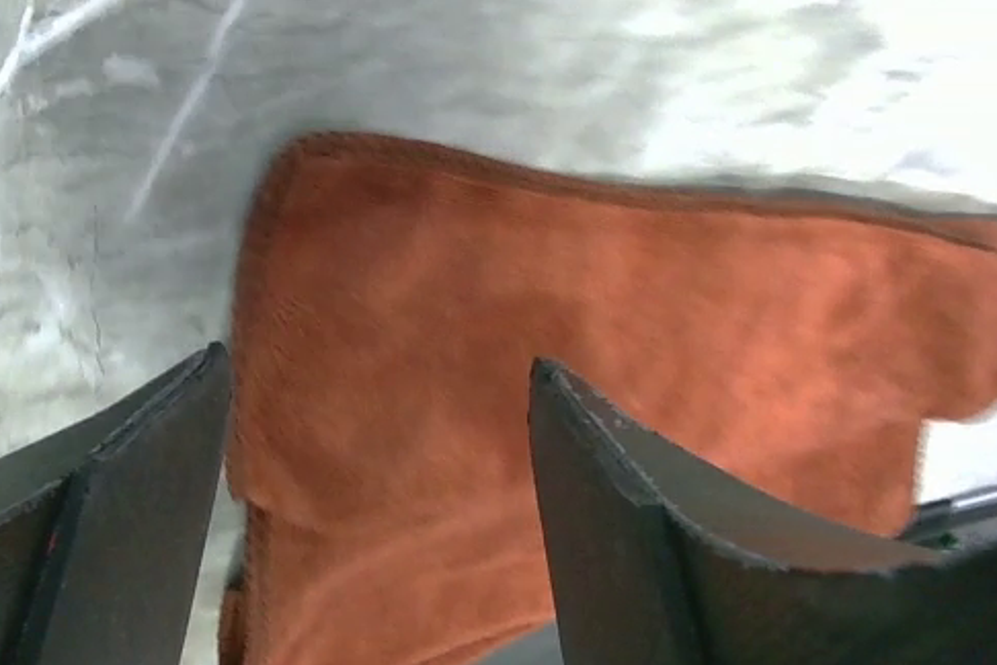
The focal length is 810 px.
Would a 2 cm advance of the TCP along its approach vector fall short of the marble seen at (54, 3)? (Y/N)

Y

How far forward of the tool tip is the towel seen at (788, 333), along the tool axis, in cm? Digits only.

5.6

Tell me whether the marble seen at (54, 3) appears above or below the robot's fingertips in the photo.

above

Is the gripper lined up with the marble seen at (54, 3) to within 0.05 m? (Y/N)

N

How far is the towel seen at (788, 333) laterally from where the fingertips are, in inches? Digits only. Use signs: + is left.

-4.6

